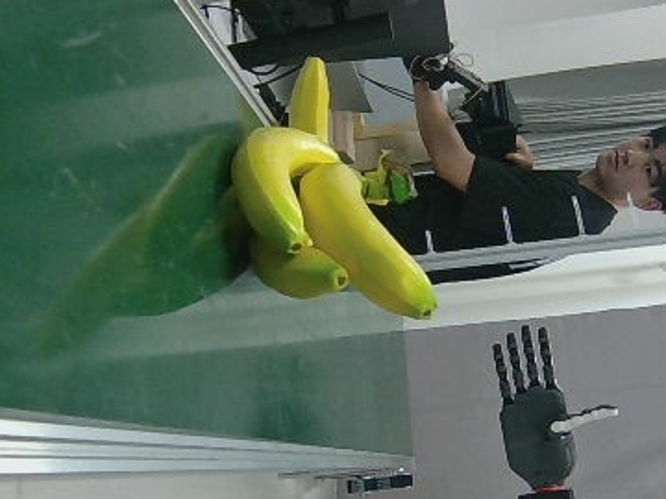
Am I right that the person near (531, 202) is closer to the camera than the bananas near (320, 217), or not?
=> Nope
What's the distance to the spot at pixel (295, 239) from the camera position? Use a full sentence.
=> Looking through the camera, the spot at pixel (295, 239) is about 0.589 m away.
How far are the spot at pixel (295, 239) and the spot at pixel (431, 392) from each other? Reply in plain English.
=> Straight-line distance, the spot at pixel (295, 239) to the spot at pixel (431, 392): 1.249 m.
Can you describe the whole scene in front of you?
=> The view is turned on its side, showing a bunch of yellow bananas with greenish tips on a shiny green surface. A person in a dark top is in the background near some black equipment and cables. A black robotic hand with a pale thumb is also visible.
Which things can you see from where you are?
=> I can see bananas, a shiny green surface, a person in a dark top, a robotic hand, and some black equipment with cables.
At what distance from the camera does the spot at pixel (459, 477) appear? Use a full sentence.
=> The camera sees the spot at pixel (459, 477) at a depth of 1.727 m.
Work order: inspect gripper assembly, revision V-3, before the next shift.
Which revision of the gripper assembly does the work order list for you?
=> Revision V-3.
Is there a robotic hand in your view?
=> Yes, there is.
